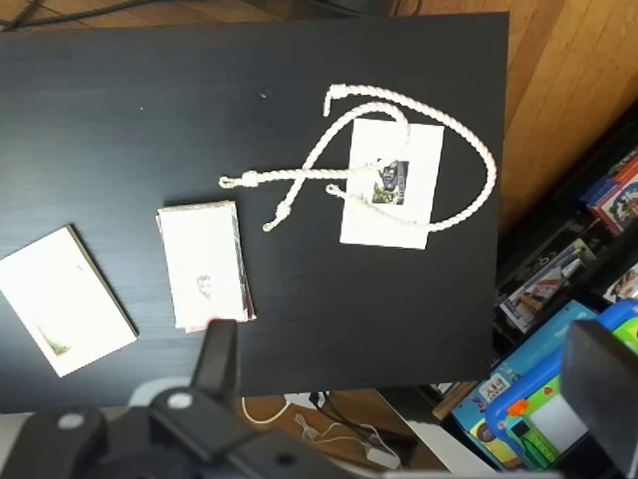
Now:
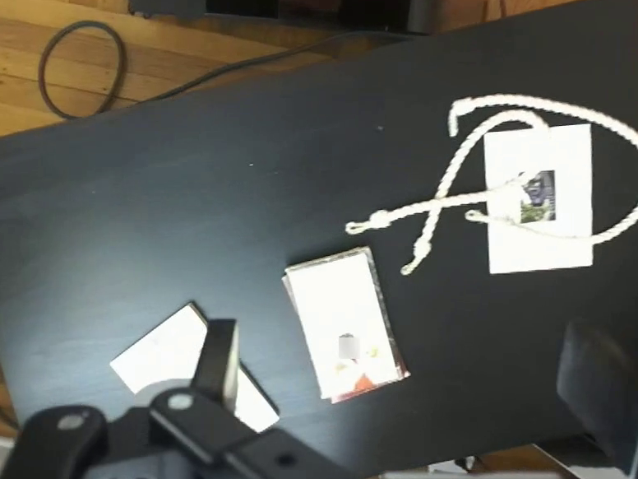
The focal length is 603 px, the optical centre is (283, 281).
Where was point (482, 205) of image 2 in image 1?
[341, 181]
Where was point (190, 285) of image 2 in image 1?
[72, 208]
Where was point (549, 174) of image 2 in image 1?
[403, 164]
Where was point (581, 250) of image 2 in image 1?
[418, 235]
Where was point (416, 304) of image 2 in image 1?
[271, 258]
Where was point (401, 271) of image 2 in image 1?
[262, 227]
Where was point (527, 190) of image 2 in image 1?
[382, 175]
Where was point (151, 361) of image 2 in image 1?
[26, 272]
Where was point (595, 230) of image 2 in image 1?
[433, 219]
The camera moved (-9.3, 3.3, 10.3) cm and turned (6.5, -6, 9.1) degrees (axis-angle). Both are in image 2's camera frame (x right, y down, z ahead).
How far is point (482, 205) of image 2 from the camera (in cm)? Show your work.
Match in image 1: (341, 181)
Lens distortion: small
Without the rotation = (341, 181) rotated by (-6.5, 6, -9.1) degrees = (393, 236)
Disparity in x = 393 - 482 = -89 px
Pixels from centre = 393 - 283 = 110 px
Depth = (focal length * move right - pixels from centre * move ahead) / disparity = (603 * (-9.3) - 110 * 10.3) / (-89) = (-5607.9 - 1133) / (-89) = -6740.9 / (-89) = 75.7 cm
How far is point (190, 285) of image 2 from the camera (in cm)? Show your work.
Match in image 1: (72, 208)
Lens distortion: small
Without the rotation = (72, 208) rotated by (-6.5, 6, -9.1) degrees = (138, 306)
Disparity in x = 138 - 190 = -52 px
Pixels from centre = 138 - 283 = -145 px
Depth = (focal length * move right - pixels from centre * move ahead) / disparity = (603 * (-9.3) - (-145) * 10.3) / (-52) = (-5607.9 - (-1493.5)) / (-52) = -4114.4 / (-52) = 79.1 cm
